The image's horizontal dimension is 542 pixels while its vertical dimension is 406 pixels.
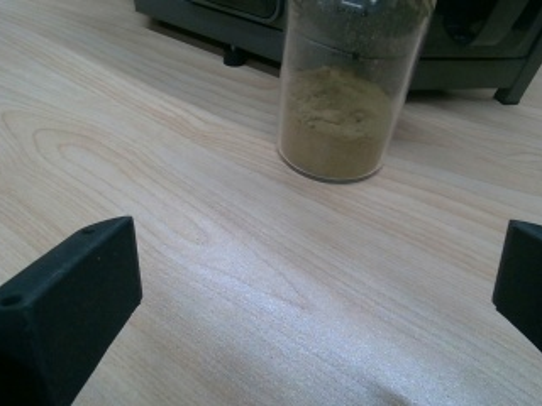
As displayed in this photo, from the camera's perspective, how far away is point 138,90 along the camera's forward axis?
201mm

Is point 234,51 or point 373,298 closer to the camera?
point 373,298

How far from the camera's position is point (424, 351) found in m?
0.105

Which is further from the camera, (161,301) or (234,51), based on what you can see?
(234,51)

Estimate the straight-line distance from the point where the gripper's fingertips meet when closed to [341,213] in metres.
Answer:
0.035

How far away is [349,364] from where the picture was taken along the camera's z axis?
0.101m

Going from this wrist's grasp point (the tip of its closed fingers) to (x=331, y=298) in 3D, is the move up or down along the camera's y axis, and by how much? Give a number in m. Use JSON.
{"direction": "down", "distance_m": 0.022}

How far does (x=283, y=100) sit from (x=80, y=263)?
10.8cm

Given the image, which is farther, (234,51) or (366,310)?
(234,51)

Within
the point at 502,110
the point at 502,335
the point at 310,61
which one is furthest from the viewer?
the point at 502,110

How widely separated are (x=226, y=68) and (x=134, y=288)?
0.581 feet

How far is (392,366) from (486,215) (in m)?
0.082

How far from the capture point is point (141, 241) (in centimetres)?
12.8

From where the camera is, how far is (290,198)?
0.148 m

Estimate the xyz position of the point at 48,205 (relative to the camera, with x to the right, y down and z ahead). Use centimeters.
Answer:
(-8.2, 0.1, 13.7)

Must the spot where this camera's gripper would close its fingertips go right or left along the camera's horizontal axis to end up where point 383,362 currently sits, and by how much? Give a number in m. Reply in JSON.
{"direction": "right", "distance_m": 0.019}

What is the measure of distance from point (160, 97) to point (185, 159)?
0.057 m

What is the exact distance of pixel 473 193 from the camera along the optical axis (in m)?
0.157

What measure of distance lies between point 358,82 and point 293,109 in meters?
0.028

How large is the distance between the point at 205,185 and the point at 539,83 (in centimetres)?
24.2

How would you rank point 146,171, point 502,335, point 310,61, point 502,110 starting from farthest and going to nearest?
point 502,110, point 146,171, point 310,61, point 502,335

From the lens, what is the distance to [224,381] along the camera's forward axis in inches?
3.78

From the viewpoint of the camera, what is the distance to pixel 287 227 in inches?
5.38

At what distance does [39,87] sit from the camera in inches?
7.74

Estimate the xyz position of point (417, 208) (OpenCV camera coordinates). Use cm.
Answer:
(6.0, 0.2, 14.8)

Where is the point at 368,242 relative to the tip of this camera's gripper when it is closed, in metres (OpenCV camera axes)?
(0.023, 0.006, 0.022)

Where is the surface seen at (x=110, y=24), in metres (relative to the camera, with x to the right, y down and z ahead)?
(-0.114, -0.128, 0.265)
